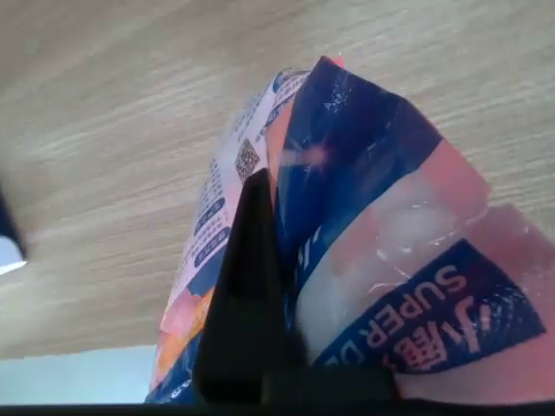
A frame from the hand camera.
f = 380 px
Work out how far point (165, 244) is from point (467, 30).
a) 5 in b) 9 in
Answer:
b
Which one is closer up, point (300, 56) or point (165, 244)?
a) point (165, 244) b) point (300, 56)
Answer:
b
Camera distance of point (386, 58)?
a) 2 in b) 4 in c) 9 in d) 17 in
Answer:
c
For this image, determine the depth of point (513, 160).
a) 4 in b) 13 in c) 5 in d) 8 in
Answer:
d
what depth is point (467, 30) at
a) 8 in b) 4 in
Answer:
a
